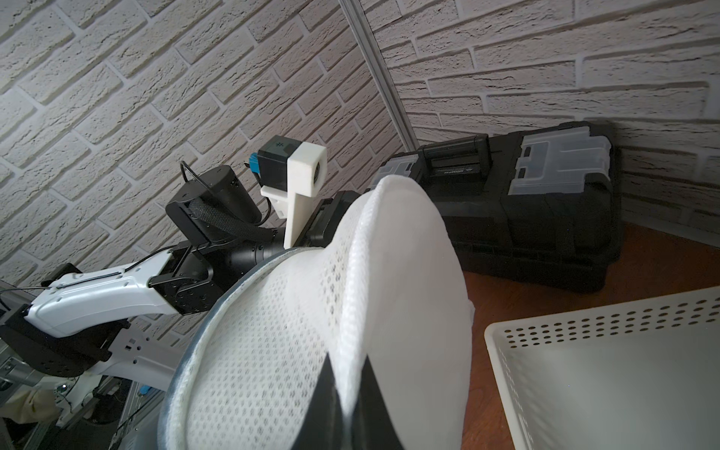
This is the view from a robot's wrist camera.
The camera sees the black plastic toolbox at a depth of 336 mm.
